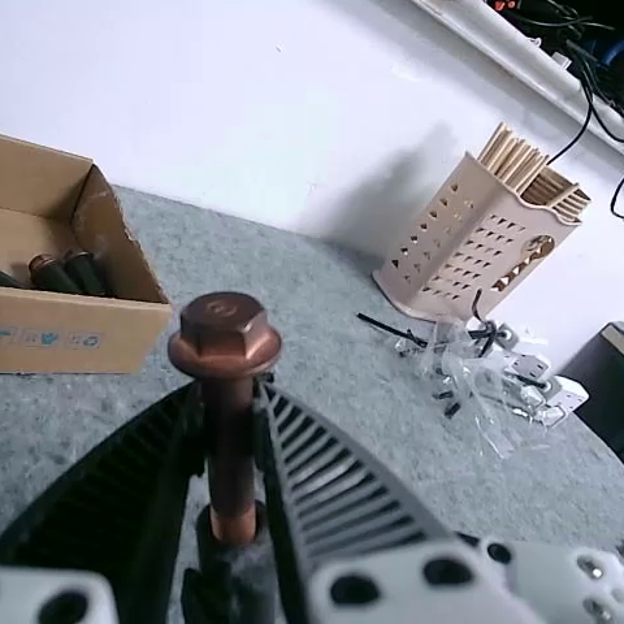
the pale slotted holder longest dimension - 22.0 centimetres
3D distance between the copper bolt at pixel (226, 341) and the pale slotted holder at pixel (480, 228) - 50.4 centimetres
